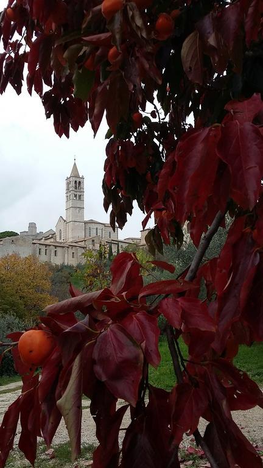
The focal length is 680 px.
the depth at pixel (251,52)?
Answer: 1.43 metres
Let me know the depth of pixel (102,317).
Answer: 1.26 metres
How far is the unripe persimmon at pixel (35,347) from where the picture was taken?
Answer: 1.25 metres
Say the depth of pixel (52,382).
Answer: 1.25 metres
